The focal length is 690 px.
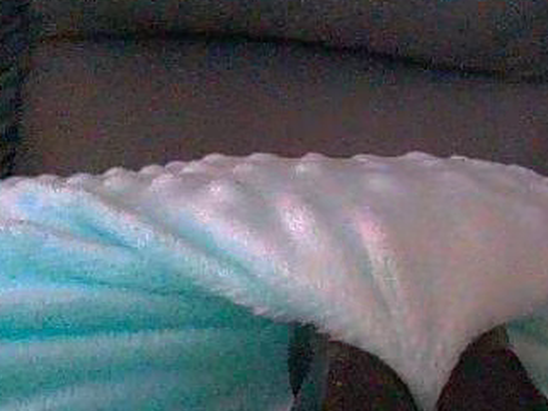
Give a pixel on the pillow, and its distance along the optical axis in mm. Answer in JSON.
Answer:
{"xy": [53, 360], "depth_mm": 98}

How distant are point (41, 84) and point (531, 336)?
0.60 m

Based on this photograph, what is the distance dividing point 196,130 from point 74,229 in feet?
1.62

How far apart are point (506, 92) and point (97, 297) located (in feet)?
1.64

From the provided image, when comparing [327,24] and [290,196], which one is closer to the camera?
[290,196]

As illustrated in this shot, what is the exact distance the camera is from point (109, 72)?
620 mm

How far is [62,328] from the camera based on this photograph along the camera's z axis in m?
0.10

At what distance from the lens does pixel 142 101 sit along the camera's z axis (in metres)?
0.61

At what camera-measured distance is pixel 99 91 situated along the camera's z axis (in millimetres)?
623

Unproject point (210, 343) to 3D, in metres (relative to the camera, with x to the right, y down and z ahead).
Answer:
(-0.009, 0.020, 0.102)

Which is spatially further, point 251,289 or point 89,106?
point 89,106

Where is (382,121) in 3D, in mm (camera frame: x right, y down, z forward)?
(88, -66, 562)

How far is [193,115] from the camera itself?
597 mm

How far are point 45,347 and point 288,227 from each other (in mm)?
38

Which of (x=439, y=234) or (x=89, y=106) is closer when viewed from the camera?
(x=439, y=234)

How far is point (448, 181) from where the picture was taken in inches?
4.48

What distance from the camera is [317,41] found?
0.57 metres

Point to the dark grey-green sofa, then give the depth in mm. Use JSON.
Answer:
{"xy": [344, 21], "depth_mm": 547}

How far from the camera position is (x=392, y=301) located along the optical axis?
0.08m
